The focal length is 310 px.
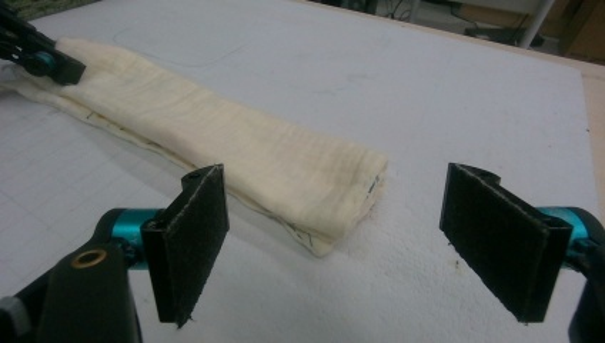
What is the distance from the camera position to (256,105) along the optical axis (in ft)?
0.862

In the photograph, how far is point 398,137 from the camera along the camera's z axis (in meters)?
0.237

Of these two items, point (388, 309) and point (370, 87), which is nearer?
point (388, 309)

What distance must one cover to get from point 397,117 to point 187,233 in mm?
217

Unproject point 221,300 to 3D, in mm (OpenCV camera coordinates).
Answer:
(-38, 62, 147)

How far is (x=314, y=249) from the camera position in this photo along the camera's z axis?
0.163m

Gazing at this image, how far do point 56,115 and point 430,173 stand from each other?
0.289m

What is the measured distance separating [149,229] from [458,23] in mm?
2600

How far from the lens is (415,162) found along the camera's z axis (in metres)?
0.219

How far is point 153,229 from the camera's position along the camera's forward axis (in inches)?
2.62

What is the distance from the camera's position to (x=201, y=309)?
144mm

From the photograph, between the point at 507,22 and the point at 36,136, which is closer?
the point at 36,136

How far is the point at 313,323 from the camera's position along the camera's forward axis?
0.141m

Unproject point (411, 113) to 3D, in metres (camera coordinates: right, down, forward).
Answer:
(0.092, -0.048, 0.260)

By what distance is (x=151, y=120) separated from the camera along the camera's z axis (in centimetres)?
20.2

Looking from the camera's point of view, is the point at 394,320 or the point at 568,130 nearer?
the point at 394,320
